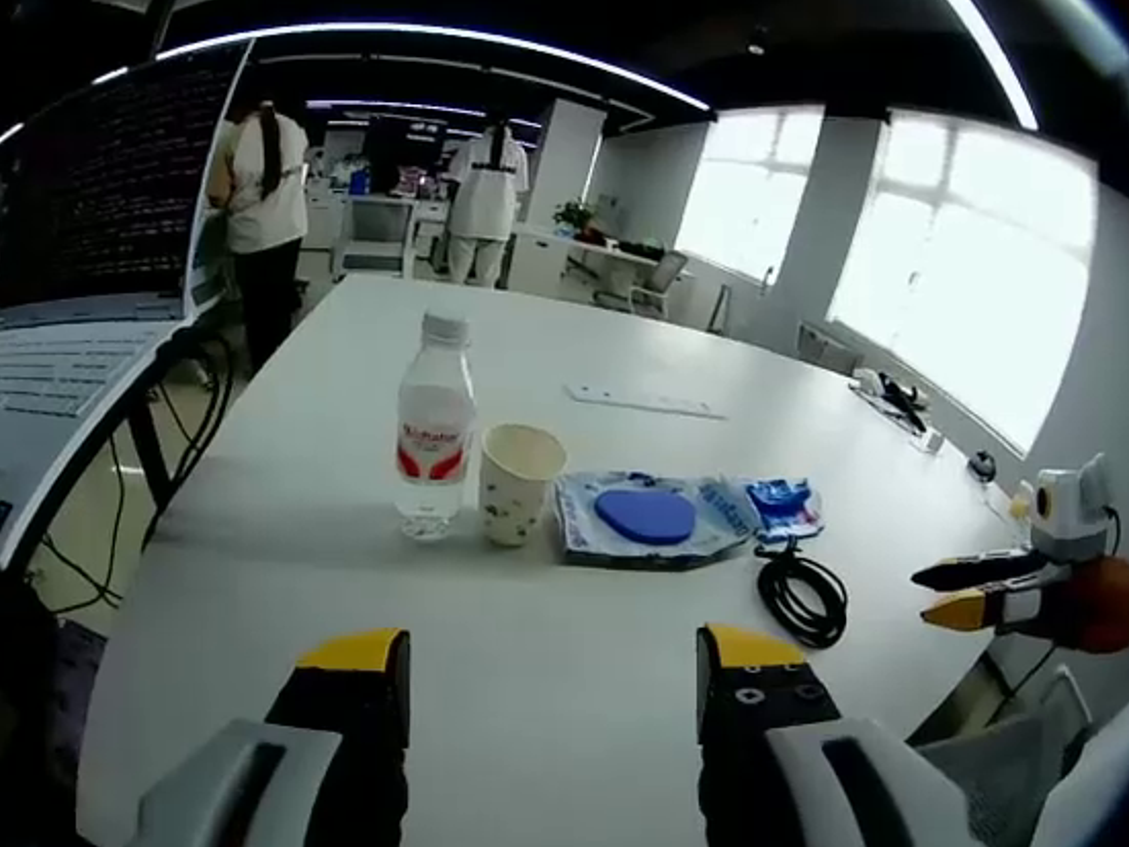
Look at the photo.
What length does the paper cup have? No need to be exact.
around 97 millimetres
How wide is the bottle, so I know how far to open the claw? No need to be exact.
around 49 millimetres
The paper cup: how wide? No need to be exact.
around 52 millimetres
Which one is deeper in the image, the paper cup or the bottle?
the paper cup
Distance, the paper cup at x=525, y=458 to the bottle at x=439, y=411? No need to be exact.
around 102 millimetres
